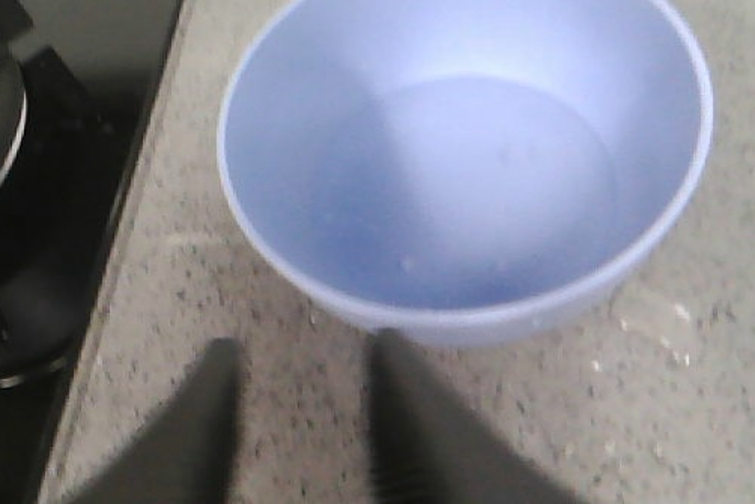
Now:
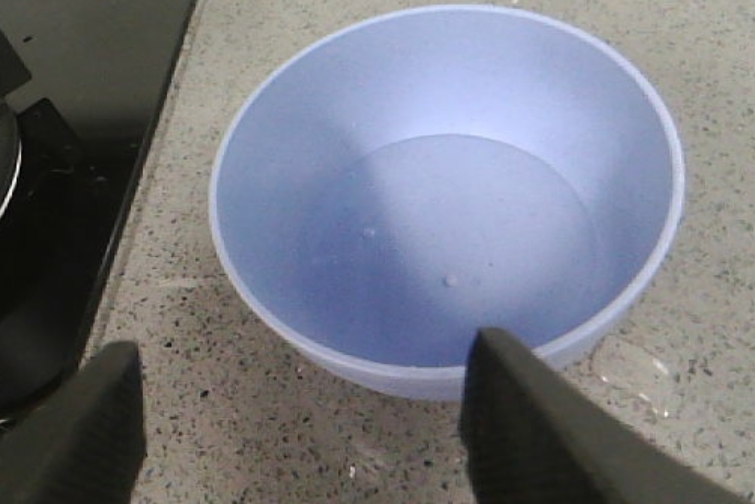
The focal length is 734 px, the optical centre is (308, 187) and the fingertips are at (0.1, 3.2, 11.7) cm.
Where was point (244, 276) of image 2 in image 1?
[255, 223]
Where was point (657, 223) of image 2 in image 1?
[681, 165]
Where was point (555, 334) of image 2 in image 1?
[573, 279]
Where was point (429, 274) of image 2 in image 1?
[441, 220]
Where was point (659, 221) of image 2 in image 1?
[683, 163]
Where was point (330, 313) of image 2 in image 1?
[342, 260]
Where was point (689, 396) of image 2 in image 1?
[712, 342]
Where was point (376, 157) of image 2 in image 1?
[388, 100]
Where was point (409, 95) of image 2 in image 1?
[422, 34]
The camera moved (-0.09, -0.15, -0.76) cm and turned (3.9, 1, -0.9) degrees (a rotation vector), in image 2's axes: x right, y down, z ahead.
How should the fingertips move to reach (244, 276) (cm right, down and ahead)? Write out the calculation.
In image 1: (255, 223)
Lens distortion: small
Without the rotation = (255, 223) rotated by (-3.9, -1, 0.9) degrees = (241, 272)
Parallax in y = 272 − 276 = -4 px, too small to triangulate
Estimated depth ≈ 23.3 cm
Right of the camera = (x − centre x) × depth ÷ focal length = (244 − 308) × 23.3 ÷ 734 = -2.0 cm
Down from the camera = (y − centre y) × depth ÷ focal length = (276 − 187) × 23.3 ÷ 734 = 2.8 cm
Offset = (right, down, depth) − fingertips = (-2.0, 2.8, 23.3) − (0.1, 3.2, 11.7) = (-2.1, -0.4, 11.6) cm
Is that point where the fingertips would close? no
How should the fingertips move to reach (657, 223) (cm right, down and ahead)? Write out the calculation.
In image 1: (681, 165)
Lens distortion: small
Without the rotation = (681, 165) rotated by (-3.9, -1, 0.9) degrees = (665, 221)
Parallax in x = 665 − 657 = 8 px, too small to triangulate
Estimated depth ≈ 21.5 cm
Right of the camera = (x − centre x) × depth ÷ focal length = (657 − 308) × 21.5 ÷ 734 = 10.2 cm
Down from the camera = (y − centre y) × depth ÷ focal length = (223 − 187) × 21.5 ÷ 734 = 1.1 cm
Offset = (right, down, depth) − fingertips = (10.2, 1.1, 21.5) − (0.1, 3.2, 11.7) = (10.1, -2.1, 9.8) cm
Is that point where the fingertips would close? no
